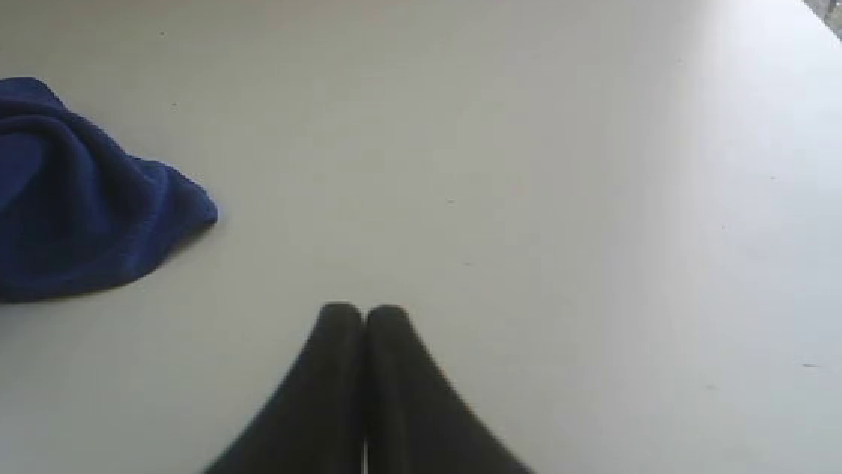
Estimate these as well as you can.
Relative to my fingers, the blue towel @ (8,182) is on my left.
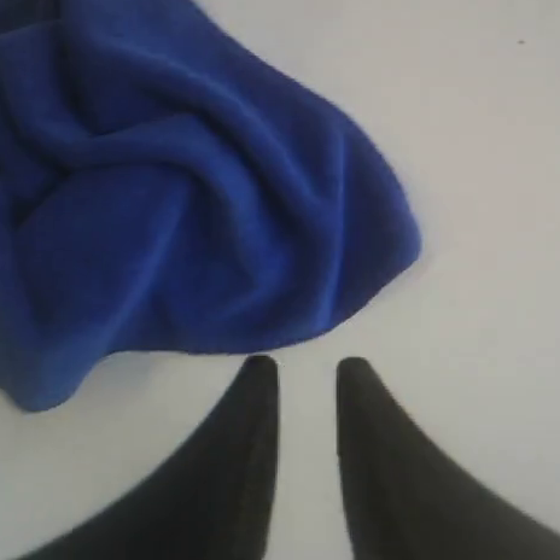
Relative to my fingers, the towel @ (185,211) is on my left.
